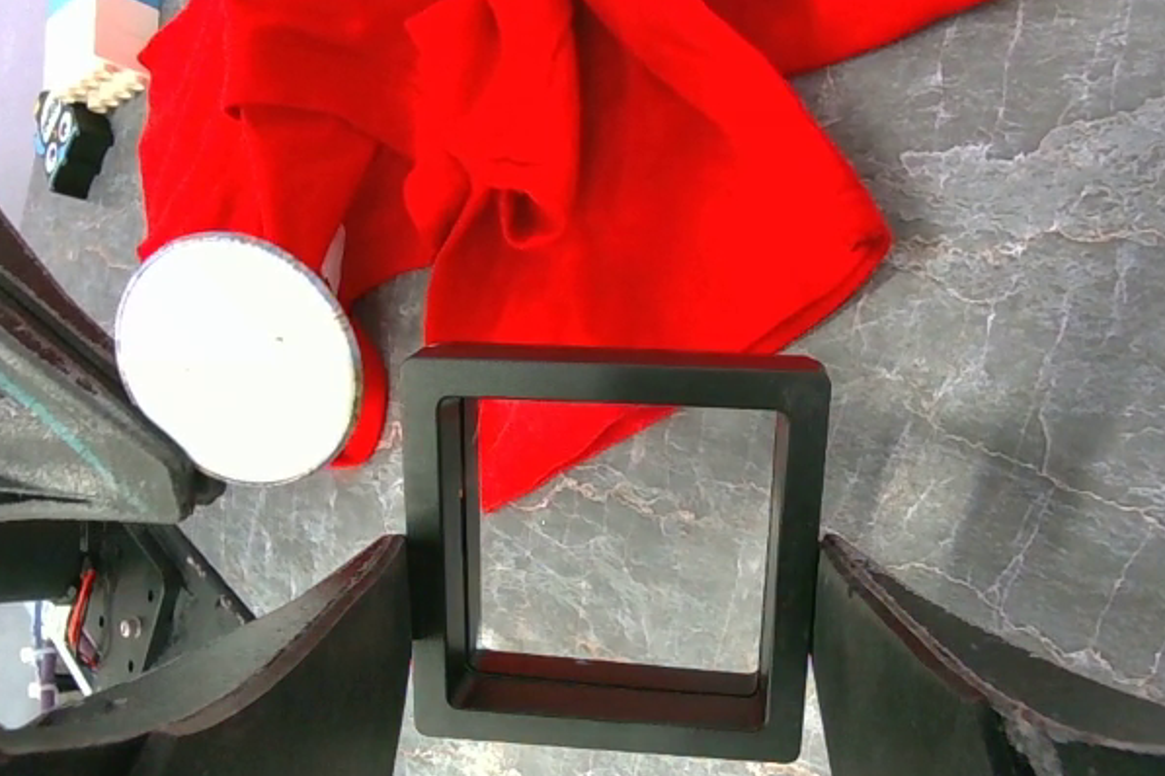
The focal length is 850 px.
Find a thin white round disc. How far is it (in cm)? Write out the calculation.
Pixel: (239, 361)
Edges: (147, 264), (338, 448)
Apparent size = √((338 − 147)² + (448 − 264)²) = 265 px
True size ≈ 4.2 cm
Distance = focal length × true size / apparent size = 850 × 4.2 / 265 = 13.5 cm
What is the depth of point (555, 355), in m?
0.137
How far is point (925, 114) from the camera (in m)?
0.197
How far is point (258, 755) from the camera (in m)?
0.082
